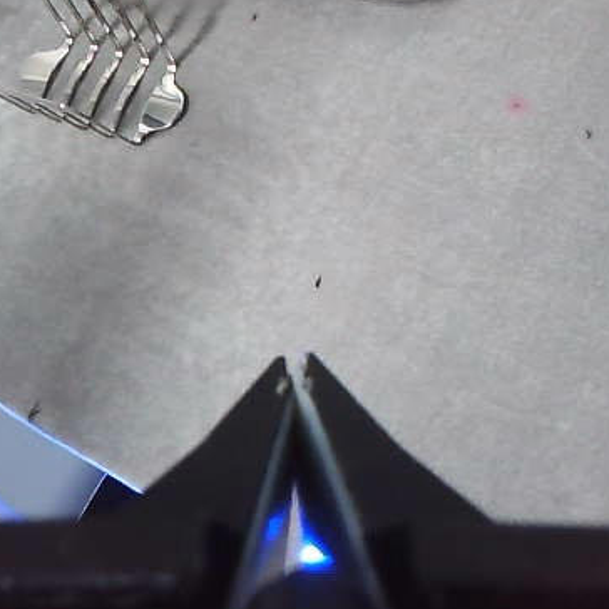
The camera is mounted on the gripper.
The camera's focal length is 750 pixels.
- teleop check: sideways distance from claw to the rack at (102, 66)? Use mm.
= left: 117
- 500 millimeters forward along the gripper axis — would that still leave it short of the rack at (102, 66)? Answer yes or no.
= No.
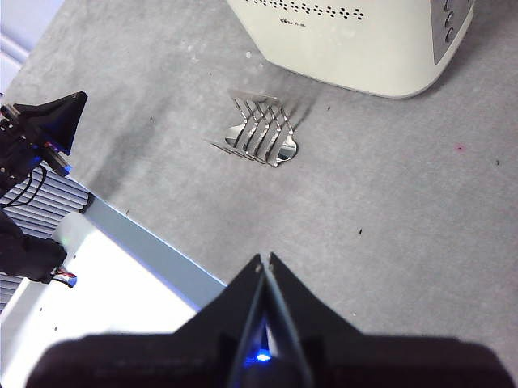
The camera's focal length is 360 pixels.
- teleop check: sideways distance from claw to the rack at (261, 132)? Use mm.
= left: 6
- 470 millimeters forward along the gripper axis — would that still leave it short of the toaster? Answer yes or no.
= No.
